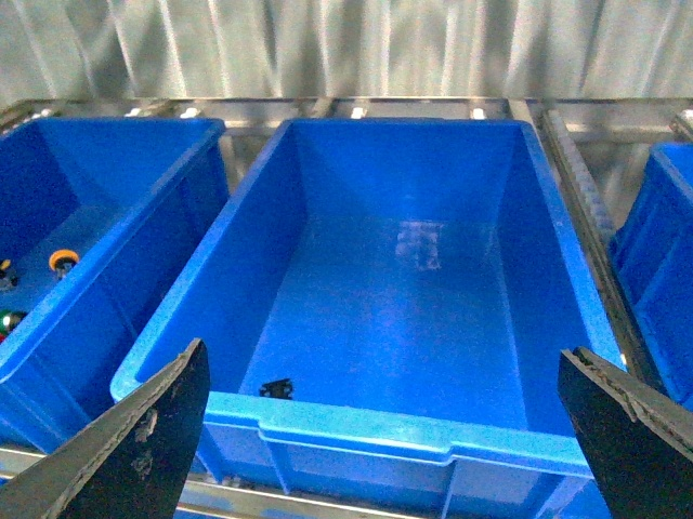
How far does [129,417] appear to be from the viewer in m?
0.074

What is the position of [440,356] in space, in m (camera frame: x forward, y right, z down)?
(0.519, 0.112, 0.110)

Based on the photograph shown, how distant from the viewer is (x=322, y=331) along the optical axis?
21.77 inches

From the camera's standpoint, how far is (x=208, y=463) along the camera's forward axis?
351 millimetres

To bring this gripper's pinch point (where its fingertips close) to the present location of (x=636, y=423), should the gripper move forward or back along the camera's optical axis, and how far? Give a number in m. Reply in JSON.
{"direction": "back", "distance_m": 0.024}

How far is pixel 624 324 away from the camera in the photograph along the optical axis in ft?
1.669

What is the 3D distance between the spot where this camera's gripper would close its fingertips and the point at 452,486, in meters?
0.244

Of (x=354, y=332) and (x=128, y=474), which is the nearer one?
(x=128, y=474)

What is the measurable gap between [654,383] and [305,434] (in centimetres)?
39.3

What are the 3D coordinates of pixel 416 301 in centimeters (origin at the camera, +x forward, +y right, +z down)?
(59.5, 9.6, 5.0)

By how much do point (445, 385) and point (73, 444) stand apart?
46.2 cm

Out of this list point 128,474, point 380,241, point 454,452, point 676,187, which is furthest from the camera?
point 380,241

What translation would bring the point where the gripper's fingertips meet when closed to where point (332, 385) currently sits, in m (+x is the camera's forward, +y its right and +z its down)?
(0.397, -0.024, 0.117)

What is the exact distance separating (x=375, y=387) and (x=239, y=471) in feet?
0.573

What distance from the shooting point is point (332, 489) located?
1.189 feet

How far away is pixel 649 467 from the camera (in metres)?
0.074

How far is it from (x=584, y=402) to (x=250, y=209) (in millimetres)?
475

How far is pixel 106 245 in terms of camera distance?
42.6cm

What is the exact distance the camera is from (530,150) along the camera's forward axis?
1.839ft

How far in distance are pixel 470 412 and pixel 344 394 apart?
0.454ft

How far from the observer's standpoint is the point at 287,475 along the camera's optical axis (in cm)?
35.5

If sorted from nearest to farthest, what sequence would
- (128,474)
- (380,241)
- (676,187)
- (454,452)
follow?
(128,474) < (454,452) < (676,187) < (380,241)

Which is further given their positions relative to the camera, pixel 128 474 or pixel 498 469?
pixel 498 469

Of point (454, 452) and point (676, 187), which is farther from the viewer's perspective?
point (676, 187)

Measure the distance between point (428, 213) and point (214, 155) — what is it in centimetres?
35.2

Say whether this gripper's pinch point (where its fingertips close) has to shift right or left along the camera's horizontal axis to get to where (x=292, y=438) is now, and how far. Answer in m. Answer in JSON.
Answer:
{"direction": "left", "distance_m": 0.043}

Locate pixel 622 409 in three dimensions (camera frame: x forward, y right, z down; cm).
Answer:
(7.9, 5.1, 2.7)
